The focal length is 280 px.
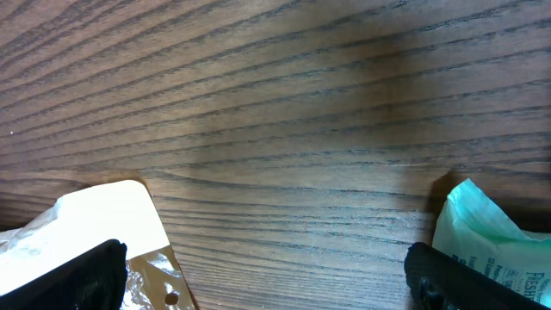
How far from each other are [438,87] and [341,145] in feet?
0.12

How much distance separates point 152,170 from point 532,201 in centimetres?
15.7

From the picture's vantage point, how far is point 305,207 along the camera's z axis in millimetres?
122

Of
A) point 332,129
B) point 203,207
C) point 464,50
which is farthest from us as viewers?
point 203,207

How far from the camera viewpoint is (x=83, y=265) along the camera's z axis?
0.07 metres

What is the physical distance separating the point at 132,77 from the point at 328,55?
0.09m

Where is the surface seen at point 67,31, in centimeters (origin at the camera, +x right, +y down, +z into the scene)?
(-9.4, -5.6, 12.7)

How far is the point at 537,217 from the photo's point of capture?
9.6 centimetres

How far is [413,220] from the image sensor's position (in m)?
0.11

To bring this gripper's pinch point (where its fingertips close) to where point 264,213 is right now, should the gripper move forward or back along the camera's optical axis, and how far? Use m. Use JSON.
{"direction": "forward", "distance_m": 0.035}

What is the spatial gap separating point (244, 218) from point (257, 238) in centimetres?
1.2

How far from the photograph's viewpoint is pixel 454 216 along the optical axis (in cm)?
9.5

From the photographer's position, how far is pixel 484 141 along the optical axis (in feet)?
0.30

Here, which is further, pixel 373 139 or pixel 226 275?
pixel 226 275

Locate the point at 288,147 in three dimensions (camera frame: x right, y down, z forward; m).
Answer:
(0.007, -0.002, 0.115)

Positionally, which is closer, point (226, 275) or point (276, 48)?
point (276, 48)

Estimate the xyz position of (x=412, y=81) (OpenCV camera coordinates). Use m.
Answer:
(0.047, -0.024, 0.093)

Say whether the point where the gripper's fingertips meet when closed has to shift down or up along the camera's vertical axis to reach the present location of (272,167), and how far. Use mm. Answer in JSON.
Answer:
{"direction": "up", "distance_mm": 29}

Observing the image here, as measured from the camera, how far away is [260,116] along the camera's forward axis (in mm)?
113

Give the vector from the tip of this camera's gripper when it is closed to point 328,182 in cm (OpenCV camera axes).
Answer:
(2.3, -2.3, 2.0)

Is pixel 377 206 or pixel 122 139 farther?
pixel 122 139

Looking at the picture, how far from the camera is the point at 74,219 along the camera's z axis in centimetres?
15.4

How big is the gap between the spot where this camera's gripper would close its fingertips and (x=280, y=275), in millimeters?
53

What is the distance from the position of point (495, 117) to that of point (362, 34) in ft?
0.17

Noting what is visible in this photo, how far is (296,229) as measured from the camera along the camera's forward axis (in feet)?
0.42

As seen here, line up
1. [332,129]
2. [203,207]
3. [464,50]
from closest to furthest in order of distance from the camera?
[464,50] → [332,129] → [203,207]

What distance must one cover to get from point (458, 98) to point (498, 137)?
1.9 centimetres
